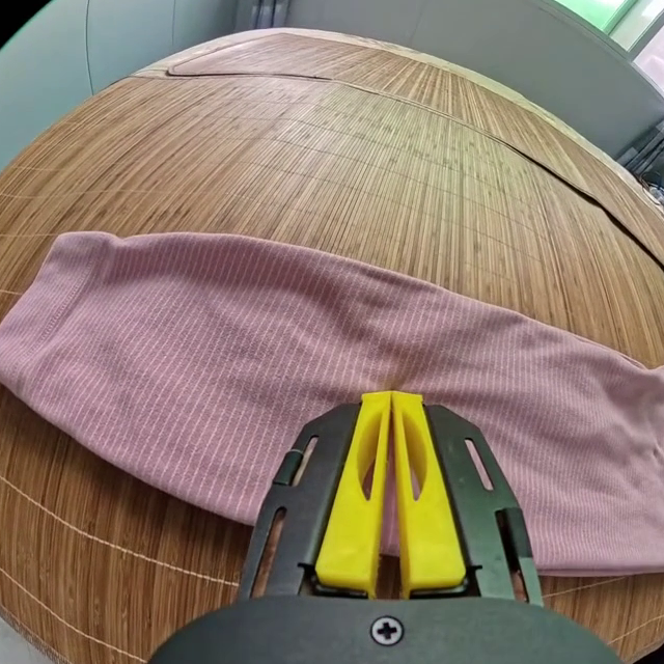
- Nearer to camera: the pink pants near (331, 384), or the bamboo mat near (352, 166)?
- the pink pants
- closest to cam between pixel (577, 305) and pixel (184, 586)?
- pixel (184, 586)
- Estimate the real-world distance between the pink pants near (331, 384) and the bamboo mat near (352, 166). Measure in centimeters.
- 25.8 cm
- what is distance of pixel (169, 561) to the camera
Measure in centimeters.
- 11.8 cm
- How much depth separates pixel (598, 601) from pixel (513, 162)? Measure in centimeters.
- 32.0 cm
